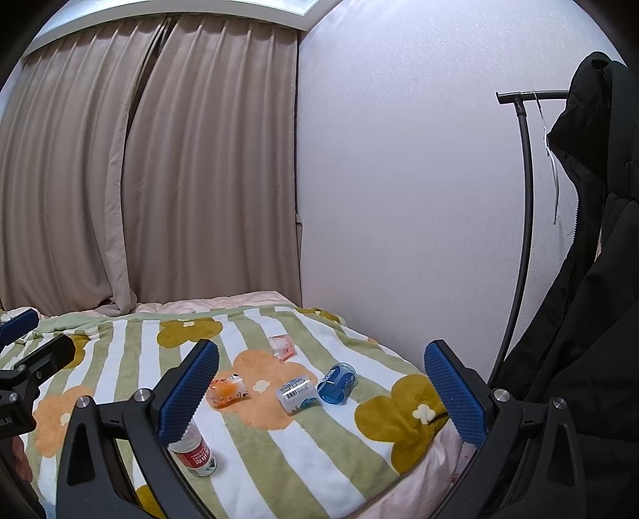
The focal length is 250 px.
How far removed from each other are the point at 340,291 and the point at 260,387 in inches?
25.01

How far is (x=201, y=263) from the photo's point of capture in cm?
117.6

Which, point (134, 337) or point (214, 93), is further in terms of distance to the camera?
point (214, 93)

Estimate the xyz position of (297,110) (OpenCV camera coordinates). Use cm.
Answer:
(-14.4, -99.3, 127.3)

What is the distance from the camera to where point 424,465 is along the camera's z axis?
0.305m

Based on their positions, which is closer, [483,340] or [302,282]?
[483,340]

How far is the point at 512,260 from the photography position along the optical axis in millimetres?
469

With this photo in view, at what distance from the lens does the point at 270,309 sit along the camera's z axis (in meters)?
1.027

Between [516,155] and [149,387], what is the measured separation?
108.8 cm

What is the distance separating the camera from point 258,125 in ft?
3.913

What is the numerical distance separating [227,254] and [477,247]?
45.18 inches

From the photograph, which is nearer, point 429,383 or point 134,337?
point 429,383

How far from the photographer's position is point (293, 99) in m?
1.235

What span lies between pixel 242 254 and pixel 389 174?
88.1cm

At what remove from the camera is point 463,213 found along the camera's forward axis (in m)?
0.578

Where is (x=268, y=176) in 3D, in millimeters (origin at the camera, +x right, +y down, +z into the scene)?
(-290, -530, 1273)

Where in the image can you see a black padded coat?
(591,280)

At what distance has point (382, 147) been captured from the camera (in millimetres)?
796
